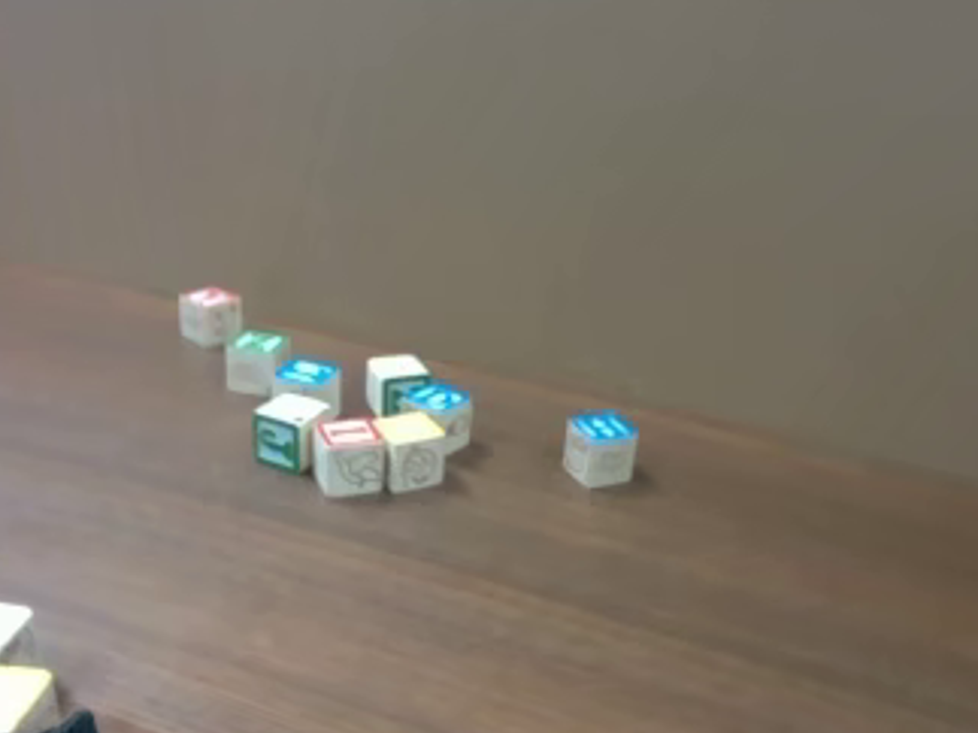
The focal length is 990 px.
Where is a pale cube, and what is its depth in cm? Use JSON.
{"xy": [413, 434], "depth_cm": 51.5}
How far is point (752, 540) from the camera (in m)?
0.514
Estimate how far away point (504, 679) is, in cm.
39.2
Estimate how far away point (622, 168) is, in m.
0.600
